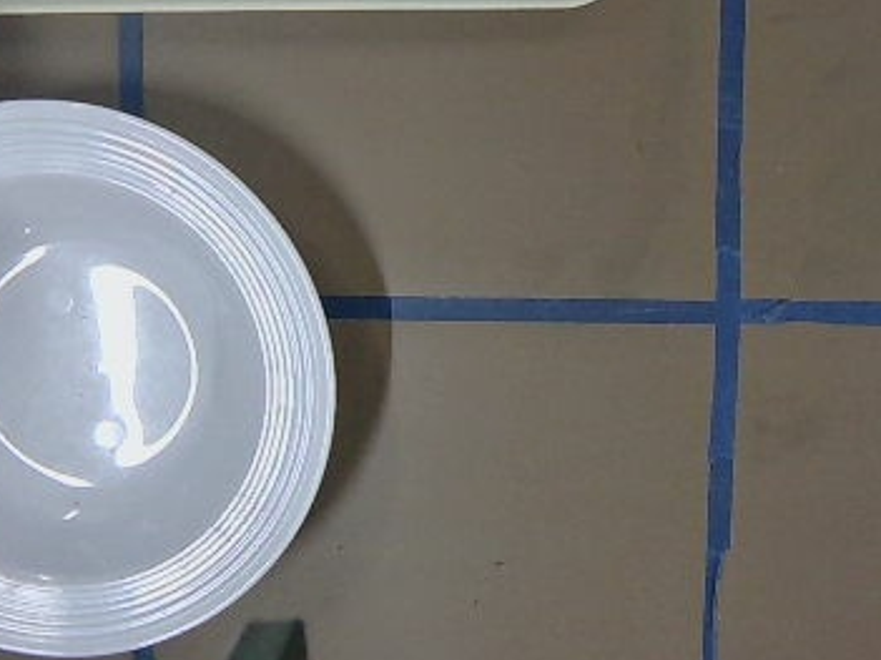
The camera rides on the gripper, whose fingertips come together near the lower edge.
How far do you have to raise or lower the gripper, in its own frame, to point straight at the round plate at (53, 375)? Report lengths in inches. 1.5 down
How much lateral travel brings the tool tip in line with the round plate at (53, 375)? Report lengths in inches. 9.0 left
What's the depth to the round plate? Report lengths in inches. 19.0
